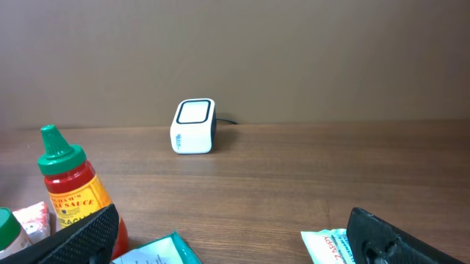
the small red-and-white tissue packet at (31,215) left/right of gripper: left
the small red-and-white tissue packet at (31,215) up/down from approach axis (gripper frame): down: 18.7 centimeters
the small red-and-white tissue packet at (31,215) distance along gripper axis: 19.1 centimeters
